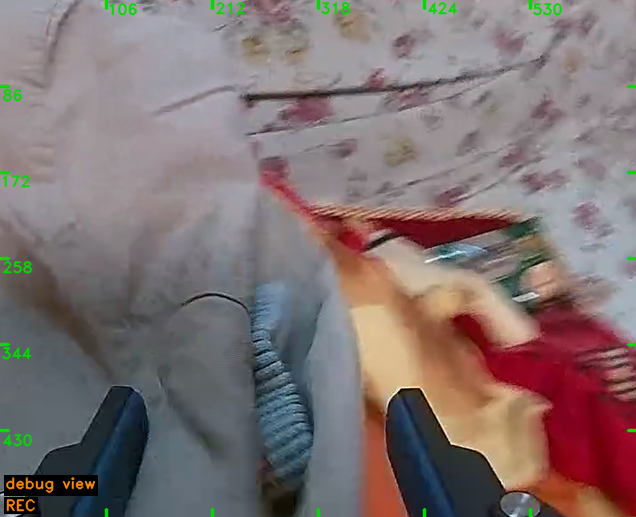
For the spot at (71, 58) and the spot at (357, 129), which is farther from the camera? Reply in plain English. The spot at (357, 129) lies farther out.
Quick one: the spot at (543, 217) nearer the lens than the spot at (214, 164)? no
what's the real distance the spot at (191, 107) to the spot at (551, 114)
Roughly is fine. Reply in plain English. Roughly 0.38 metres in a straight line.
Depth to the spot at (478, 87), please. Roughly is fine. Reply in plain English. The spot at (478, 87) sits about 0.39 metres away.
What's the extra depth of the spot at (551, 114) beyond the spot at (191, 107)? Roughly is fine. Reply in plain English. The spot at (551, 114) sits 0.28 metres further back.
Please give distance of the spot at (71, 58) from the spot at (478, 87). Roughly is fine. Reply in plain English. approx 0.32 metres
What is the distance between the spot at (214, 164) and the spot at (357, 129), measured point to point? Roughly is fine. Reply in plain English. 0.22 metres
